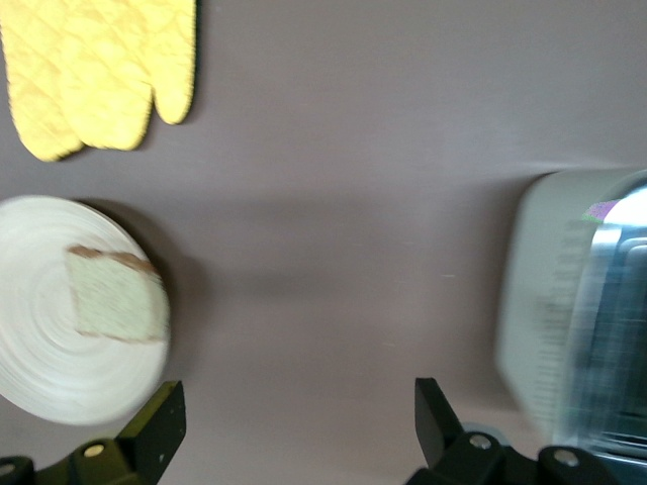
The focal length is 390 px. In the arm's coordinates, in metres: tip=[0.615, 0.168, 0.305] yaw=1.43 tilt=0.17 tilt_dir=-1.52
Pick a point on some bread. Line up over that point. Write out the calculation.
Bread: at (117, 288)
Where the gripper would land: (357, 256)
Offset right in the picture ≈ -0.286 m
Offset up in the picture ≈ -0.036 m
Picture right, in the arm's axes = (cos(yaw), sin(yaw)) = (cos(1.43), sin(1.43)) = (0.140, 0.990)
Picture up, in the arm's axes = (-sin(yaw), cos(yaw)) = (-0.990, 0.140)
Move = offset right × picture right + offset up × picture up = -0.286 × (0.140, 0.990) + (-0.036) × (-0.990, 0.140) = (-0.004, -0.288) m
Target = tip + move = (0.615, 0.168) + (-0.004, -0.288) = (0.611, -0.120) m
Length of the move = √((-0.004)² + (-0.288)²) = 0.288 m
Already lined up (within 0.02 m)? 0.288 ≥ 0.02, so no
